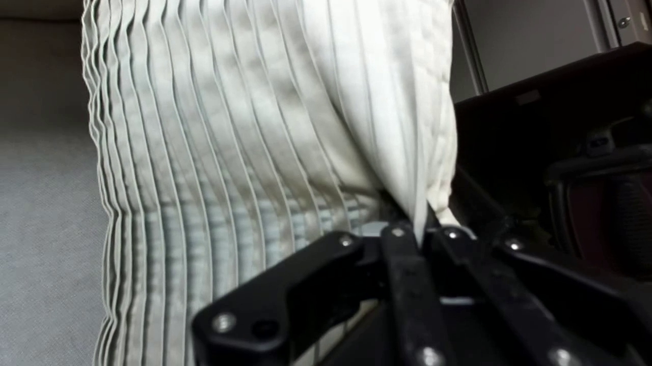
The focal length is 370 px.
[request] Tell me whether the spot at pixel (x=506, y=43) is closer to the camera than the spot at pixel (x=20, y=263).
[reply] No.
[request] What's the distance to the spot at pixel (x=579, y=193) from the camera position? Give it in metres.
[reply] 1.101 metres.
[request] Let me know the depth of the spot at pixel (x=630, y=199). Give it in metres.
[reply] 1.000 metres.
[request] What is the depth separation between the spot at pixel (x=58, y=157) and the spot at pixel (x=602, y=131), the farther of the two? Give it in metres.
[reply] 0.713 metres.
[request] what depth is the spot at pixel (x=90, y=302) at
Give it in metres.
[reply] 0.337 metres.
